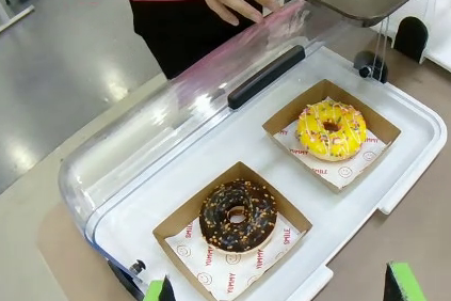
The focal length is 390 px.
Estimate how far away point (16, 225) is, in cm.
146.9
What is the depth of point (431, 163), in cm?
51.2
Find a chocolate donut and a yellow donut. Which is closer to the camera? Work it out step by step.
Chocolate donut: at (235, 199), depth: about 46.3 cm
Yellow donut: at (332, 128), depth: about 51.9 cm
Compare the depths: 46.3 < 51.9
Closer: chocolate donut
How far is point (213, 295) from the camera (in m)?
0.42
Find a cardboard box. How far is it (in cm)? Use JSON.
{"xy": [325, 89], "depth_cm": 56.1}
